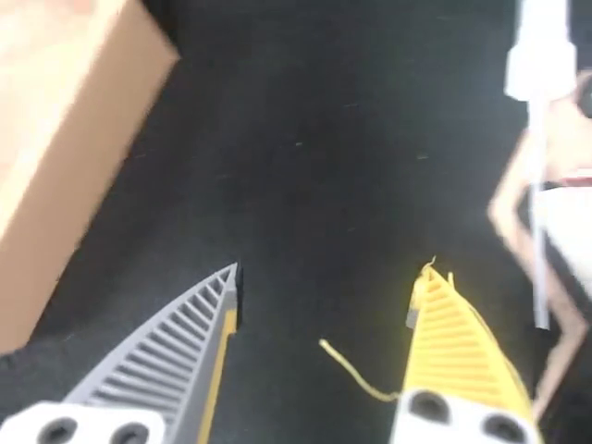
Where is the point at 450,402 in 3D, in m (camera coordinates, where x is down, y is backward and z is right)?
(0.033, -0.076, 0.030)

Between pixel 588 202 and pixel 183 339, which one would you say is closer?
pixel 183 339

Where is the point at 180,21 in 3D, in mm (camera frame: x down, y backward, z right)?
(-100, -216, -53)

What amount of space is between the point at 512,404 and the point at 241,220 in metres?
0.141

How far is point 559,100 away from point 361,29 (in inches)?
3.77

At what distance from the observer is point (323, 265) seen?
0.195 m

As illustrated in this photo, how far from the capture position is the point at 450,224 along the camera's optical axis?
0.624 feet

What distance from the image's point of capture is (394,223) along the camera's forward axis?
19.3 centimetres

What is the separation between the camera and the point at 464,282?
0.188 m

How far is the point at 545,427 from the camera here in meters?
0.180

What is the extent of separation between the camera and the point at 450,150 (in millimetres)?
193

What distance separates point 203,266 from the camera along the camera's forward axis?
7.93 inches

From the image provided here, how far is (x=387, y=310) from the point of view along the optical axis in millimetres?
191

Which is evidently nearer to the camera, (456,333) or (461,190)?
(456,333)

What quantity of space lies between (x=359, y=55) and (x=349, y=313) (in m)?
0.122

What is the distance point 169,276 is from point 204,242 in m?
0.023

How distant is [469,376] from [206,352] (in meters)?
0.057

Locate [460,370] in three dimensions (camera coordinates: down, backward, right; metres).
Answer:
(0.032, -0.090, 0.037)

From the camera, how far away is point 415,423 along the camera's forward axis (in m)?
0.073

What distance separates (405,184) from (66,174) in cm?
14.8

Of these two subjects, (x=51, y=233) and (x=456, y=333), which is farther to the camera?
(x=51, y=233)
